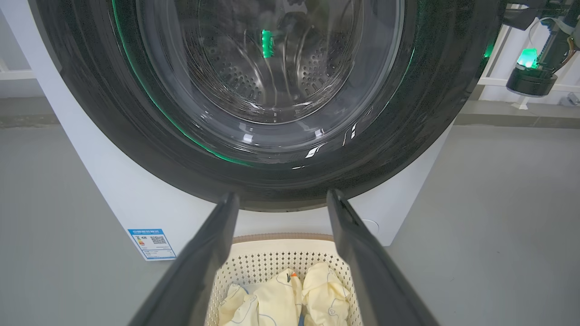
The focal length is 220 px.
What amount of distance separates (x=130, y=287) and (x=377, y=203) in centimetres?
53.3

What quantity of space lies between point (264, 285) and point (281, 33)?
0.415 metres

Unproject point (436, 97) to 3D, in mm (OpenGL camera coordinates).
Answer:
(177, 74, -264)

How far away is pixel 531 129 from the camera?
1187mm

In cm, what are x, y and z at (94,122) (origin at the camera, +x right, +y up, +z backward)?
(-23.7, 4.5, -26.2)

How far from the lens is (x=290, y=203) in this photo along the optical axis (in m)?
0.356

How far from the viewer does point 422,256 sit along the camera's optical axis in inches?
21.16

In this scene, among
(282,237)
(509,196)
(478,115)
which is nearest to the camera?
(282,237)

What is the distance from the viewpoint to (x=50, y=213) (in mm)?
594

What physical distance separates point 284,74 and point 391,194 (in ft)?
0.983

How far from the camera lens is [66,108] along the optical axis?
0.271m

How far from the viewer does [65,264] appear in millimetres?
475

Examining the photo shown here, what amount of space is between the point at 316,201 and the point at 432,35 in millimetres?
261

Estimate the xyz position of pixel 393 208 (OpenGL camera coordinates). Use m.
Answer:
(0.212, -0.103, -0.455)

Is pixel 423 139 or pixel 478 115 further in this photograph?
pixel 478 115

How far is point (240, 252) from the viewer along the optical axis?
0.417 m

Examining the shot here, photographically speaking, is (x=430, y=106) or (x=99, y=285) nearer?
(x=430, y=106)

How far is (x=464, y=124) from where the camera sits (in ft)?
3.984

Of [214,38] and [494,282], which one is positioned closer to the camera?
[214,38]

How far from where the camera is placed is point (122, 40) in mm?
232

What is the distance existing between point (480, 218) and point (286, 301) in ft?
2.089

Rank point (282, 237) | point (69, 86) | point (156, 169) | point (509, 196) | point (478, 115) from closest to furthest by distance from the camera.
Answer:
point (69, 86) < point (156, 169) < point (282, 237) < point (509, 196) < point (478, 115)

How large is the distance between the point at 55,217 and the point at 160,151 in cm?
58.5
